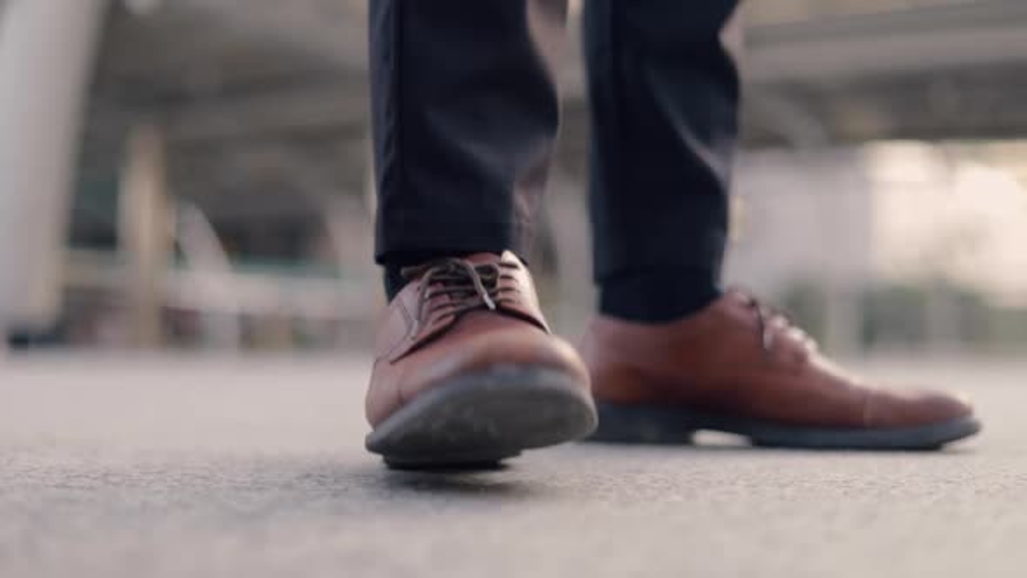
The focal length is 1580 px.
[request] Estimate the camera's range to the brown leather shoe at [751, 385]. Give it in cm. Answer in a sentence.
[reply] That's 111.7 centimeters.
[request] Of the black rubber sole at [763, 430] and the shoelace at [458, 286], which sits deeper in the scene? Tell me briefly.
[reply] the black rubber sole
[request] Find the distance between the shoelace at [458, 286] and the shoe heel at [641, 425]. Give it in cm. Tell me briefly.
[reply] About 29.6 centimeters apart.
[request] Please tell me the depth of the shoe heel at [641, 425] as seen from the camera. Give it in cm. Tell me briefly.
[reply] Maybe 113.9 centimeters.
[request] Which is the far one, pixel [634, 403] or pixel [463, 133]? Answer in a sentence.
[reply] It would be pixel [634, 403].
